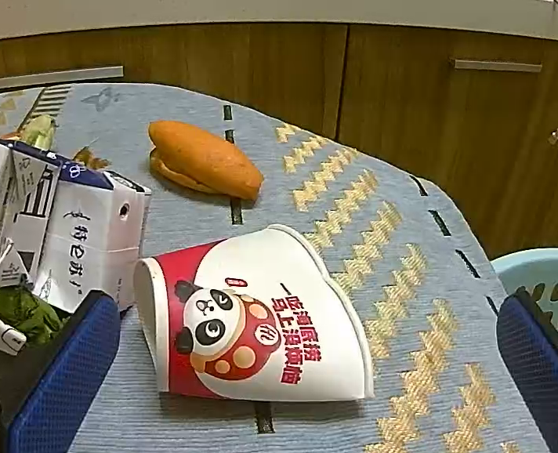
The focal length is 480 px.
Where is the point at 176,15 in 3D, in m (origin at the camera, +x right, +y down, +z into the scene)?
(-0.095, -0.188, 0.401)

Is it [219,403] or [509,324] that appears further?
[219,403]

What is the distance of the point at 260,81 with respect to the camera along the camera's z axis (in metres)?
0.474

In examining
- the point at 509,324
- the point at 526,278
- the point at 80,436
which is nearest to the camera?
the point at 509,324

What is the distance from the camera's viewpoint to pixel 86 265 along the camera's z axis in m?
0.183

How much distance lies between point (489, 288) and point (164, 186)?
0.197 metres

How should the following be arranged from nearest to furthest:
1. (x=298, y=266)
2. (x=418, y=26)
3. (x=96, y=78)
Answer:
(x=298, y=266)
(x=96, y=78)
(x=418, y=26)

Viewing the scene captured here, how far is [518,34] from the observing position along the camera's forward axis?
488mm

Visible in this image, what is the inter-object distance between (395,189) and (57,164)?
209mm

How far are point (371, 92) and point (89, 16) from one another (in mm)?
307

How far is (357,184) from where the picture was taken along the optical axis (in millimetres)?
299

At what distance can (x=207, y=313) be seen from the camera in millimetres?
157

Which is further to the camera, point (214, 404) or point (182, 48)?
point (182, 48)

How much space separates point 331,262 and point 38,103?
0.300m

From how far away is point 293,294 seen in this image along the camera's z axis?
0.179 metres

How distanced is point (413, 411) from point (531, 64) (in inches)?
20.70

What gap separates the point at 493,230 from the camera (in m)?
0.701

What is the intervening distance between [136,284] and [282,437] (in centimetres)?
7.9

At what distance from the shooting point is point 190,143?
0.273 metres

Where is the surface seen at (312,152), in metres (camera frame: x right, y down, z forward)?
(0.022, -0.050, 0.323)

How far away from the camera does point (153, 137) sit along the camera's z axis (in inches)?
11.21

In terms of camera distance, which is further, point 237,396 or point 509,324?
point 237,396

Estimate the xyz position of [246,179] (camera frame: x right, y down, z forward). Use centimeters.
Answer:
(-1.8, -2.6, 26.6)
